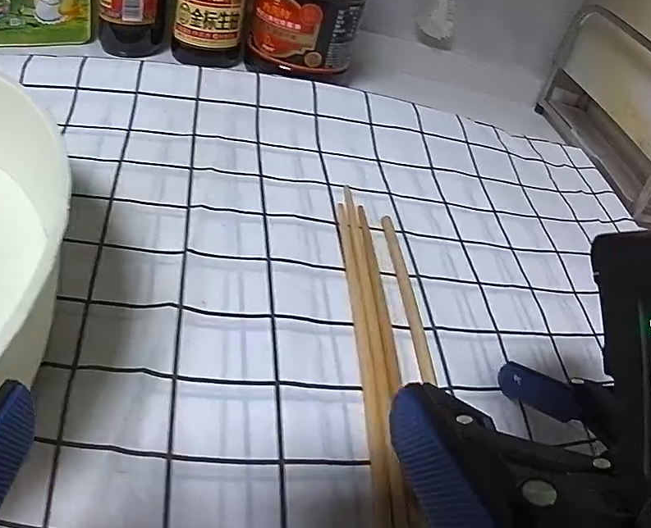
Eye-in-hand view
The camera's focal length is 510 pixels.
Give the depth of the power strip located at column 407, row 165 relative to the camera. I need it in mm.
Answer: Not in frame.
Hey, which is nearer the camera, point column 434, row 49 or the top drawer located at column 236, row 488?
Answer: No top drawer in view.
